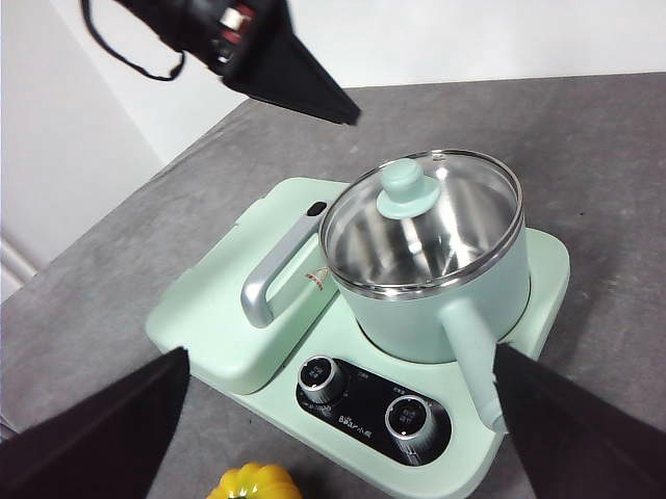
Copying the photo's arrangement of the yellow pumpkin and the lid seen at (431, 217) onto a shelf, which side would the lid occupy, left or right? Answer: right
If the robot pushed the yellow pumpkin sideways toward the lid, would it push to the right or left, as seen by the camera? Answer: right
